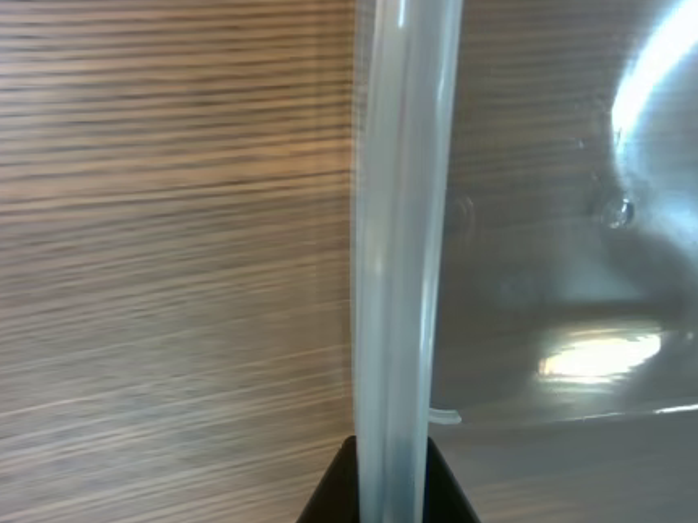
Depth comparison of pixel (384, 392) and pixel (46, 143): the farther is pixel (384, 392).
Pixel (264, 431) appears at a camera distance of 174 millimeters.
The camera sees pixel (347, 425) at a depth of 178 millimeters.
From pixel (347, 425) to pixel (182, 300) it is 68 millimeters.
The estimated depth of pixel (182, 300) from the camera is 155 millimeters.
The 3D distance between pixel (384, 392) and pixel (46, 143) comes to 119 millimeters.
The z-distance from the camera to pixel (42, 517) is 173 millimeters.
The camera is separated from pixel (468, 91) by 144 millimeters.
